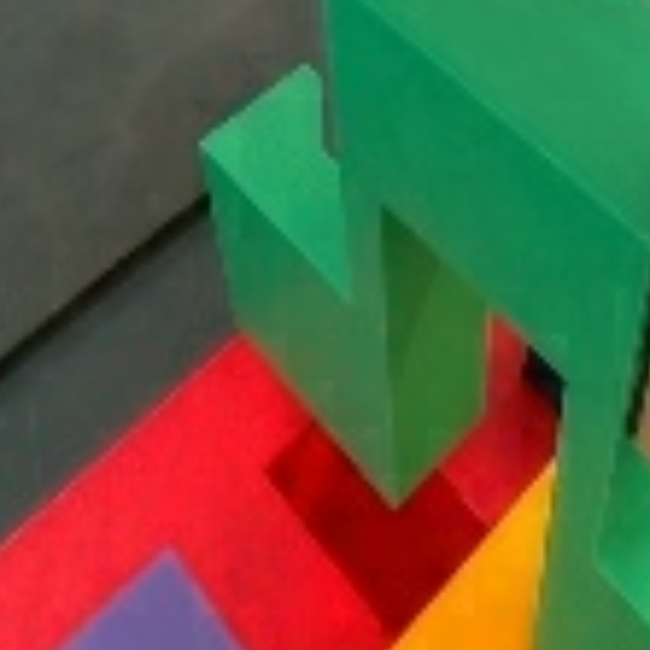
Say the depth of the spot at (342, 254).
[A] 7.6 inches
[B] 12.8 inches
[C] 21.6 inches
A
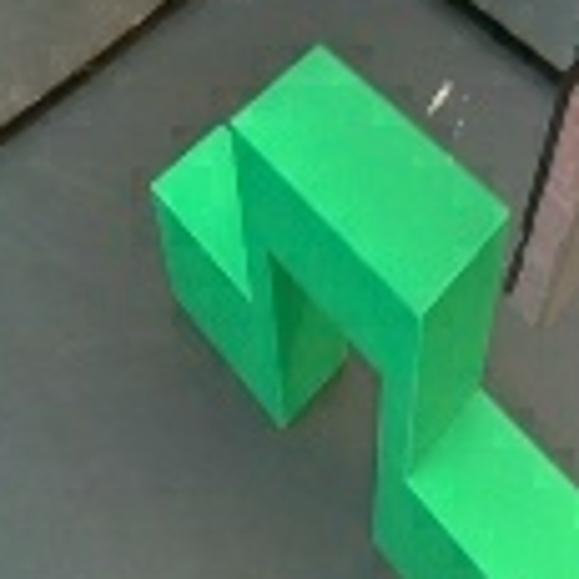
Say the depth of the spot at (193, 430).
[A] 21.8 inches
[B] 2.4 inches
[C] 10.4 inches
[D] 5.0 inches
C
